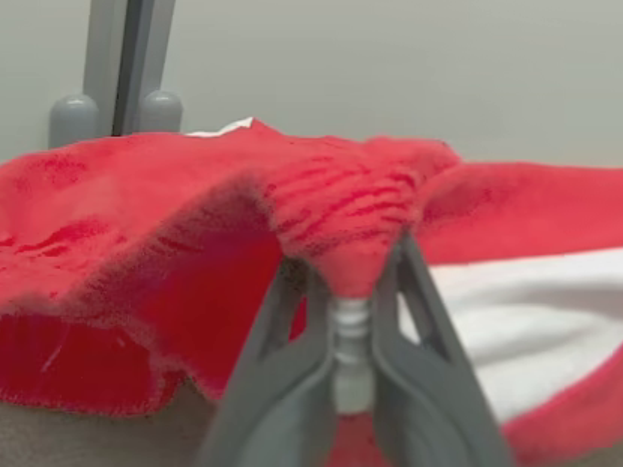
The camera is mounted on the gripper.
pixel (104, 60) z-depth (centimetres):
62.1
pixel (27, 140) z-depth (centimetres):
63.6
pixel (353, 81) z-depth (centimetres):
75.5
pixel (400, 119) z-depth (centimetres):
81.0
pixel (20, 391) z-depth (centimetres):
22.8
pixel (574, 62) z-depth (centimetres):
88.4
